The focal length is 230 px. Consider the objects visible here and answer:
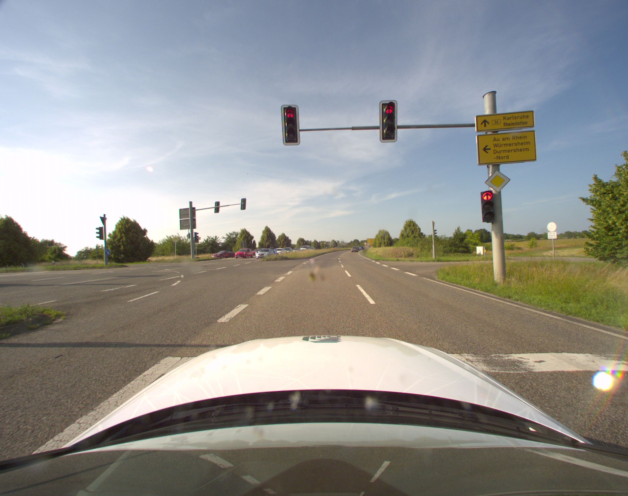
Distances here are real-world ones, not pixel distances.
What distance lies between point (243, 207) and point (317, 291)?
74.8 feet

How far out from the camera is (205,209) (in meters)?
28.9

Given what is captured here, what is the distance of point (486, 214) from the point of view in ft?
28.3

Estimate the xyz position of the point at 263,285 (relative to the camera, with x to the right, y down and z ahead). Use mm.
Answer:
(-2226, 1576, 9617)

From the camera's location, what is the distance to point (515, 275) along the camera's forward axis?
9.28 m

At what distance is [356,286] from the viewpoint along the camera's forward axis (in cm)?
908

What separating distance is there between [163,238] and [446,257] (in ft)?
227

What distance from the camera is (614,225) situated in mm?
10849

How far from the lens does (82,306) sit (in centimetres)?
639

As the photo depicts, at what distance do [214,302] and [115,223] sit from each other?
4432 cm

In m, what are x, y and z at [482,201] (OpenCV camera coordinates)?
(6.01, -1.62, 8.62)

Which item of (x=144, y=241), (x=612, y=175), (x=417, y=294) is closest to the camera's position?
(x=417, y=294)

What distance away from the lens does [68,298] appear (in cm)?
752

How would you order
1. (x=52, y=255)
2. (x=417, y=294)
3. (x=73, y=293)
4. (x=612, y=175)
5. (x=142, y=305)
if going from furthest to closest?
(x=52, y=255)
(x=612, y=175)
(x=73, y=293)
(x=417, y=294)
(x=142, y=305)

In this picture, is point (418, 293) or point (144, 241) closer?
point (418, 293)

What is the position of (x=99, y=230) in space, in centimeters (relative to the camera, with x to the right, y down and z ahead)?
(-1949, -141, 2090)

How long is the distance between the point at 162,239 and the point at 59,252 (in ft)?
68.3

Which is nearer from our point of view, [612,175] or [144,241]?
[612,175]

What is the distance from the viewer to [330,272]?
47.0 ft

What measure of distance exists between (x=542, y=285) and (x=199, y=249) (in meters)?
73.0

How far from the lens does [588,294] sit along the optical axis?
18.4 feet

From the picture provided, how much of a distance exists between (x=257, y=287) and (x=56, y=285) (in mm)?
9430

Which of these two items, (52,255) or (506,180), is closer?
(506,180)
